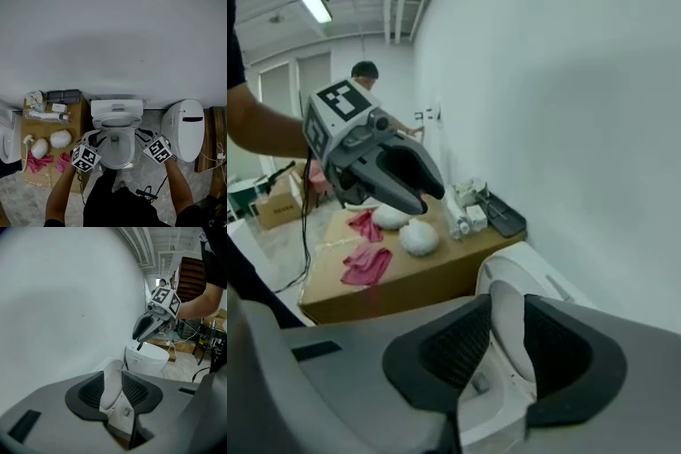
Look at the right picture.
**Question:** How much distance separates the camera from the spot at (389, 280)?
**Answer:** 54.6 centimeters

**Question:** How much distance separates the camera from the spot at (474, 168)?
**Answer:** 97.9 centimeters

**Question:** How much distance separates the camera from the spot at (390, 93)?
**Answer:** 296.8 centimeters

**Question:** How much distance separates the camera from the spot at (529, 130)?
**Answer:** 46.5 centimeters

